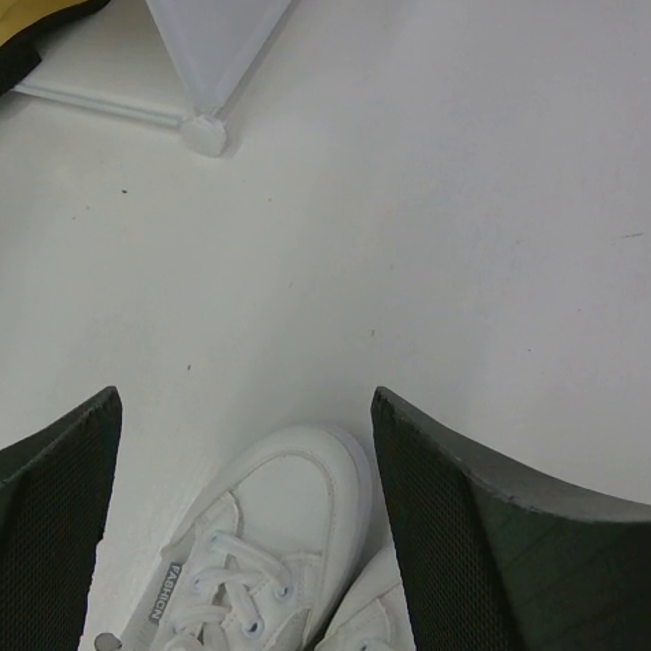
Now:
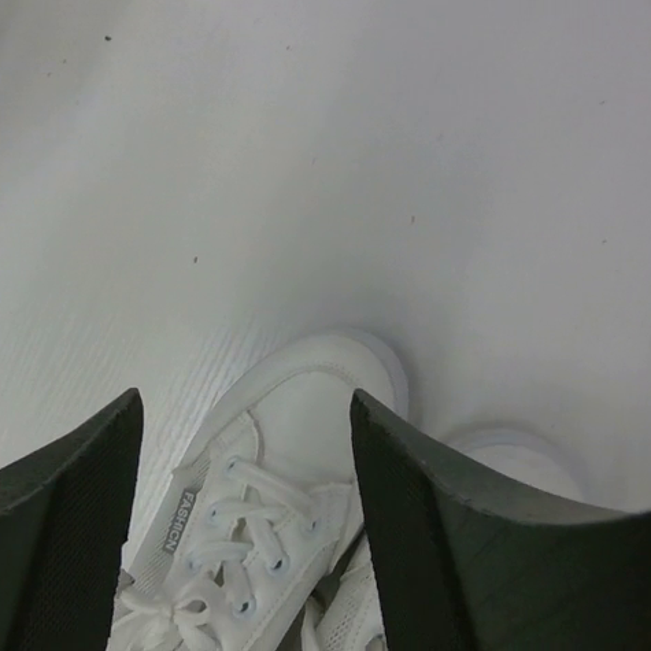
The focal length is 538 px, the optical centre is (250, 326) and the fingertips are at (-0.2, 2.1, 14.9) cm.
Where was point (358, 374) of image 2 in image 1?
[326, 459]
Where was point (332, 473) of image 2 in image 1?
[303, 544]
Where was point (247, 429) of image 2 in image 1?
[228, 507]
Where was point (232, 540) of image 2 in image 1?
[212, 604]
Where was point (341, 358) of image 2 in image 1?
[313, 445]
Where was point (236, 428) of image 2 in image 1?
[219, 506]
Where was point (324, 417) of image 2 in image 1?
[297, 496]
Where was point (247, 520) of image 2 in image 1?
[226, 585]
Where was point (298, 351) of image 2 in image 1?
[275, 440]
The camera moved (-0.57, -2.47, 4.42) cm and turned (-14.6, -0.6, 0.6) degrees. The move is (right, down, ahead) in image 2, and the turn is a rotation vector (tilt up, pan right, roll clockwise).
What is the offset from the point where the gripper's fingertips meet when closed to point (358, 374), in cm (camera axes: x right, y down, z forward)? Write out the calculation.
Same point in image 1: (326, 459)
Lens distortion: small
Corrected for the turn = (326, 459) rotated by (14.6, 0.6, -0.6) degrees = (330, 319)
Parallax in y = 319 - 374 = -55 px
Pixels from centre = 319 - 326 = -7 px
Depth = (focal length · move down - pixels from centre · move ahead) / parallax = (538 · (-2.47) - (-7) · 4.42) / (-55) = (-1328.86 - (-30.94)) / (-55) = -1297.92 / (-55) = 23.6 cm
Right of the camera = (x - centre x) · depth / focal length = (358 - 250) · 23.6 / 538 = 4.7 cm
Down from the camera = (y - centre y) · depth / focal length = (374 - 326) · 23.6 / 538 = 2.1 cm
From the fingertips = (right, down, depth) - fingertips = (4.7, 2.1, 23.6) - (-0.2, 2.1, 14.9) = (4.9, 0.0, 8.7) cm
Would closing now pinch that exact spot? no
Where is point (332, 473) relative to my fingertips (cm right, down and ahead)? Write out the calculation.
Same point in image 1: (303, 544)
Lens distortion: small
Corrected for the turn = (303, 544) rotated by (14.6, 0.6, -0.6) degrees = (307, 396)
Parallax in y = 396 - 473 = -77 px
Pixels from centre = 396 - 326 = 70 px
Depth = (focal length · move down - pixels from centre · move ahead) / parallax = (538 · (-2.47) - 70 · 4.42) / (-77) = (-1328.86 - 309.4) / (-77) = -1638.26 / (-77) = 21.3 cm
Right of the camera = (x - centre x) · depth / focal length = (332 - 250) · 21.3 / 538 = 3.2 cm
Down from the camera = (y - centre y) · depth / focal length = (473 - 326) · 21.3 / 538 = 5.8 cm
From the fingertips = (right, down, depth) - fingertips = (3.2, 5.8, 21.3) - (-0.2, 2.1, 14.9) = (3.4, 3.7, 6.4) cm
Would closing now pinch that exact spot? no
